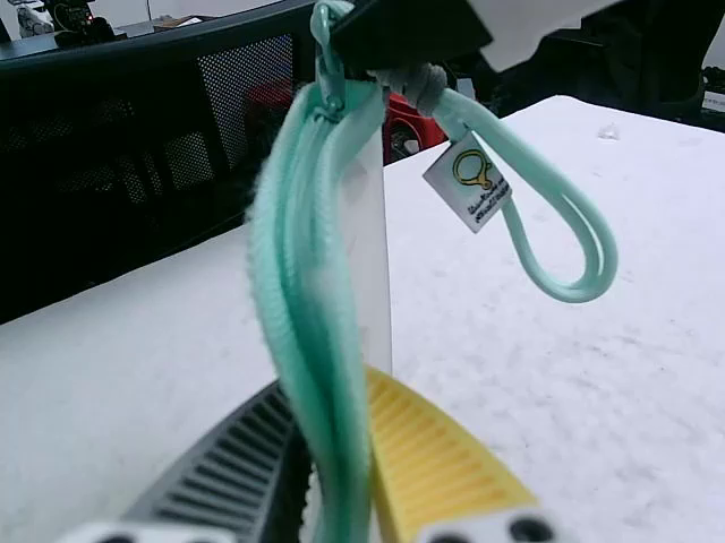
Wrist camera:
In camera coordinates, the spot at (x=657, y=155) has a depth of 563 mm.
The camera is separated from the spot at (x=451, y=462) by 101 mm.
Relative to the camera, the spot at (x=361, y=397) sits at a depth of 112 mm.
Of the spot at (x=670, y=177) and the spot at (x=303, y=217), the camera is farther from the spot at (x=670, y=177).
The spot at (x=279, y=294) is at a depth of 113 mm.
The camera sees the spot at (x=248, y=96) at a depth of 582 mm.
